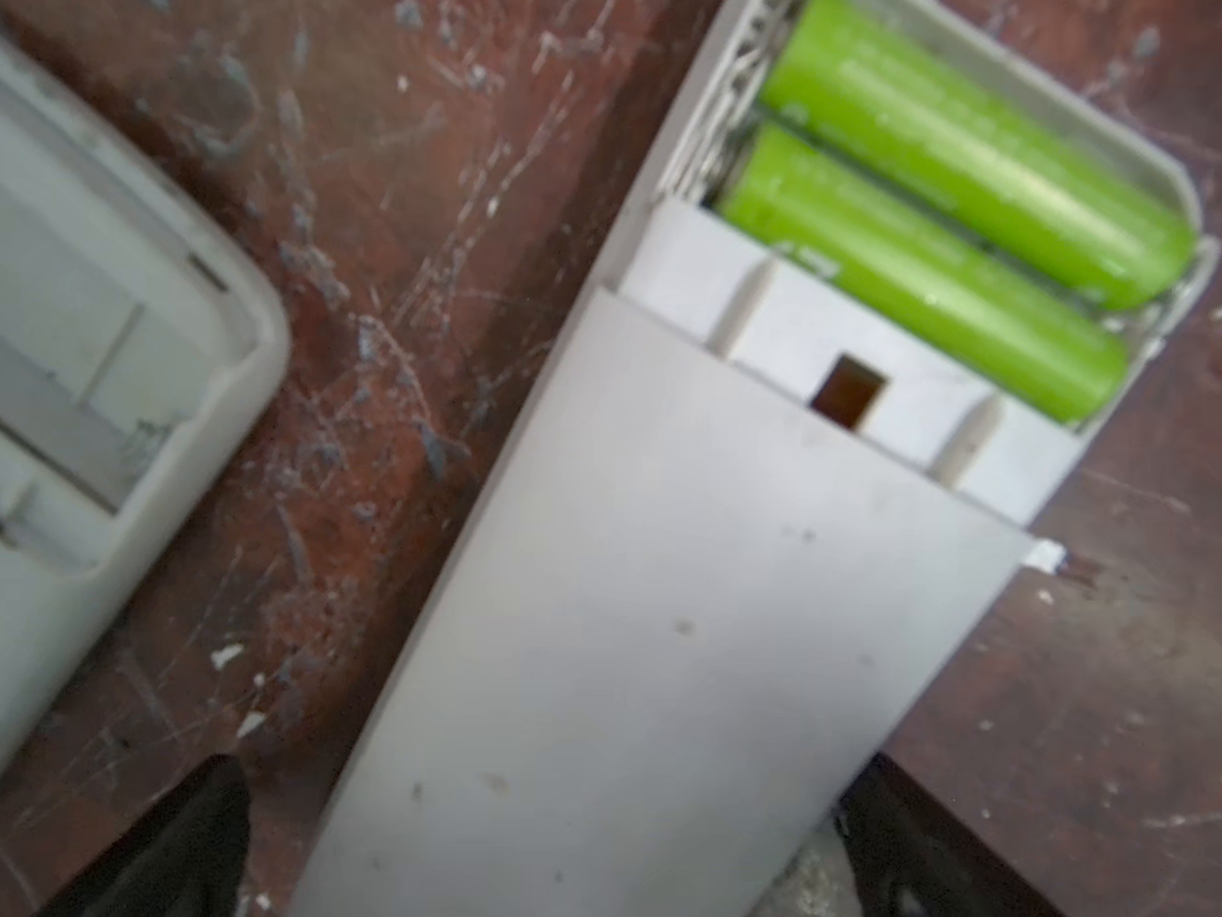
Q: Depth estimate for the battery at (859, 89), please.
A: 2.3 inches.
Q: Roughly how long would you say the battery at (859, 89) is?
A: 1.7 inches.
